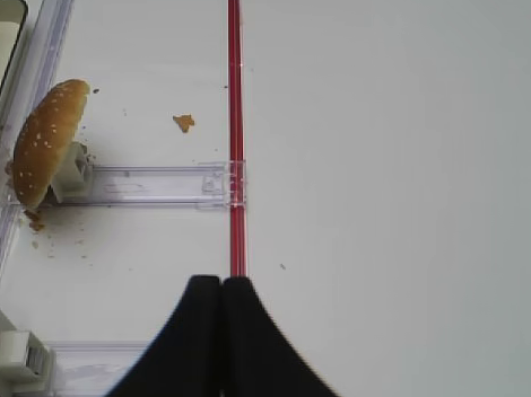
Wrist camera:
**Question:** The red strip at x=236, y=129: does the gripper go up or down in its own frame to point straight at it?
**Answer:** down

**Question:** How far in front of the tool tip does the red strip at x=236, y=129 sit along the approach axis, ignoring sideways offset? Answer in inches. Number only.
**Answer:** 12.7

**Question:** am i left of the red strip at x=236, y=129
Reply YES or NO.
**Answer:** YES

